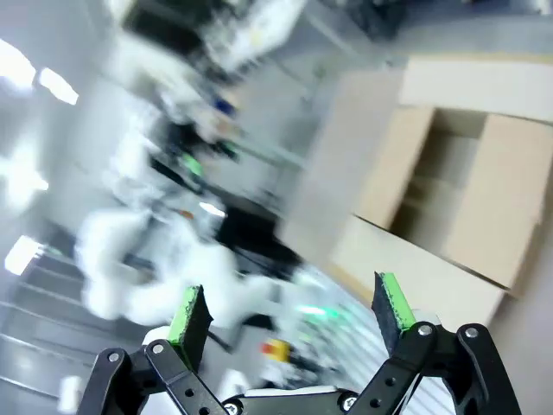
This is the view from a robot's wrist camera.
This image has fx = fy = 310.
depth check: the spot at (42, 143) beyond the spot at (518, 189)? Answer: yes
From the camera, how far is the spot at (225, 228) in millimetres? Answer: 1506 mm
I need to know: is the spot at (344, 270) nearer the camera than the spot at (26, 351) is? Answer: yes
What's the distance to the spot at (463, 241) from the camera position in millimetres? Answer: 393 mm
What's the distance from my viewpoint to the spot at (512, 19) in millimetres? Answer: 1060 mm
